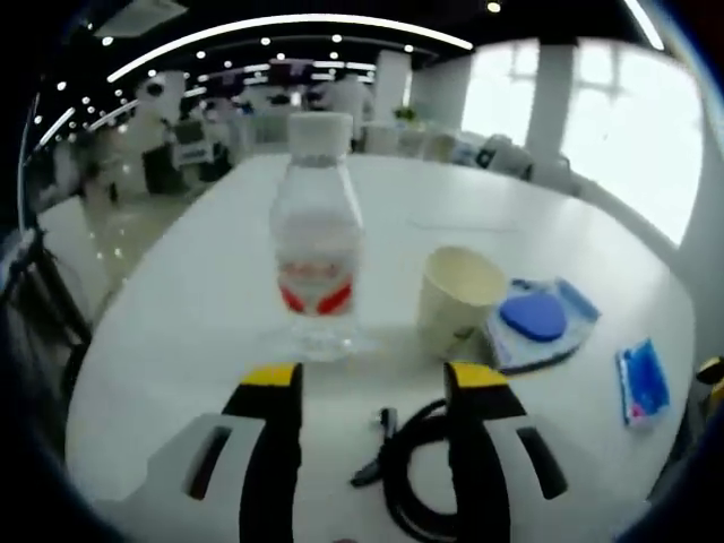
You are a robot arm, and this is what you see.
depth to the surface at [205, 273] ... 24.9 centimeters.
the surface at [327, 163] depth value ... 10.6 centimeters.
which farther the surface at [359, 122] or the surface at [460, 84] ... The surface at [460, 84].
closest to lens, the surface at [419, 462] or the surface at [189, 265] ... The surface at [419, 462].
the surface at [310, 246] depth (from camera) ... 11.7 centimeters.
